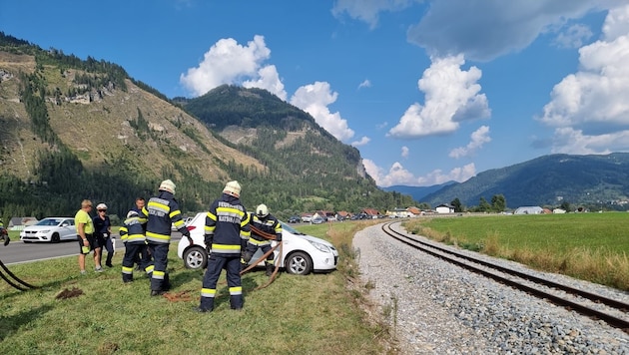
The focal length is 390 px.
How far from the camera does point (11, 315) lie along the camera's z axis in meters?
6.44

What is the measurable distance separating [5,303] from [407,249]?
19271 millimetres

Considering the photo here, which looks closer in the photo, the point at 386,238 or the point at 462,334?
the point at 462,334

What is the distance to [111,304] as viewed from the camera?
23.5ft

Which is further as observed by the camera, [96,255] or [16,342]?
[96,255]

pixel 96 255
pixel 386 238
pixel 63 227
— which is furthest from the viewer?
pixel 386 238

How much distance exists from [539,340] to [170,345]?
5946 mm

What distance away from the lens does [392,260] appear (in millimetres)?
18406

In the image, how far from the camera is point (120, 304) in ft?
23.5

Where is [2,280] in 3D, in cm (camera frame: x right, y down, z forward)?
(-763, 253, 957)

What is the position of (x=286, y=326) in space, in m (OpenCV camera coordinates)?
(-0.47, 2.48, 6.50)

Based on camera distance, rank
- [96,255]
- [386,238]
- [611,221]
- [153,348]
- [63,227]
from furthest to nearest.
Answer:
1. [611,221]
2. [386,238]
3. [63,227]
4. [96,255]
5. [153,348]

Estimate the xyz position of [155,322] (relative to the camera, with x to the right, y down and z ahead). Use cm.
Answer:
(-252, 230, 620)

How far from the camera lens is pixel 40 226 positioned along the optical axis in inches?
941

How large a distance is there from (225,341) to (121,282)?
191 inches

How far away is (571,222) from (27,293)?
52001 mm

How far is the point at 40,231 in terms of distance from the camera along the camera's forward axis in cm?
2348

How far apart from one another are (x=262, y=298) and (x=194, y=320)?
77.8 inches

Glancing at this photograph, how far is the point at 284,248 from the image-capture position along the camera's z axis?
11.2 metres

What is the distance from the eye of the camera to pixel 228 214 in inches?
275

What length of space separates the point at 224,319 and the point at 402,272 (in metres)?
9.61

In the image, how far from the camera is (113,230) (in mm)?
37531

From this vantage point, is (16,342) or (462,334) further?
(462,334)
